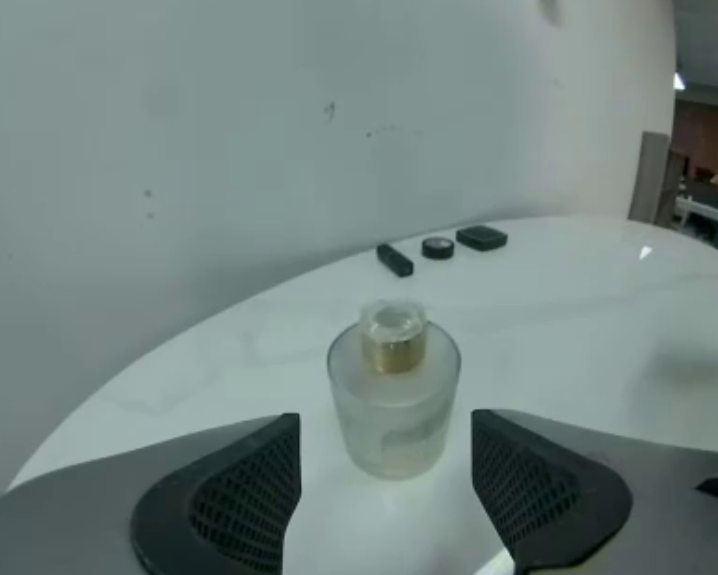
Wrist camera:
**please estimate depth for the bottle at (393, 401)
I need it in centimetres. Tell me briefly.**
The camera is separated from the bottle at (393, 401) by 12 centimetres.

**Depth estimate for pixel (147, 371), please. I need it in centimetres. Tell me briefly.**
From the lens, pixel (147, 371) is about 24 centimetres away.

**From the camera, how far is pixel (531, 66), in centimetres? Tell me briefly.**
The range from the camera to pixel (531, 66) is 44 centimetres.

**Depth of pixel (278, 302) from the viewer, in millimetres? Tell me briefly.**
From the lens, pixel (278, 302) is about 328 millimetres away.

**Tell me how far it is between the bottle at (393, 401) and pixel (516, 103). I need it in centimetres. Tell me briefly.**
Straight-line distance, the bottle at (393, 401) to pixel (516, 103): 63 centimetres.

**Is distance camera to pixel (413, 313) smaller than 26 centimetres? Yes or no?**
yes

